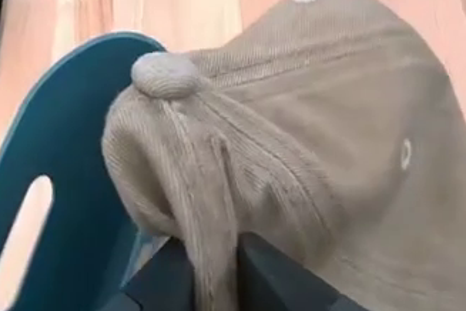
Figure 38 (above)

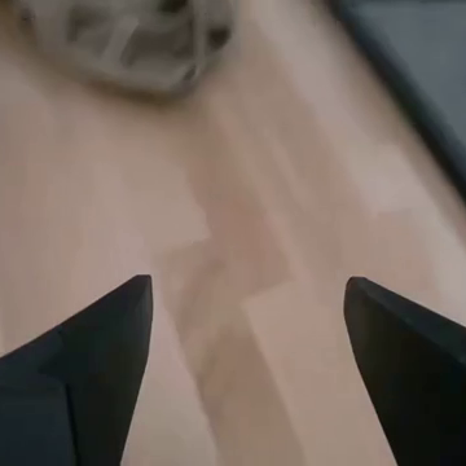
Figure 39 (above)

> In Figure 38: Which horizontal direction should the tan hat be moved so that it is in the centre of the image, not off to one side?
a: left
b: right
a
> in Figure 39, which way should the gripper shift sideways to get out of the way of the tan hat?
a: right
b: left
a
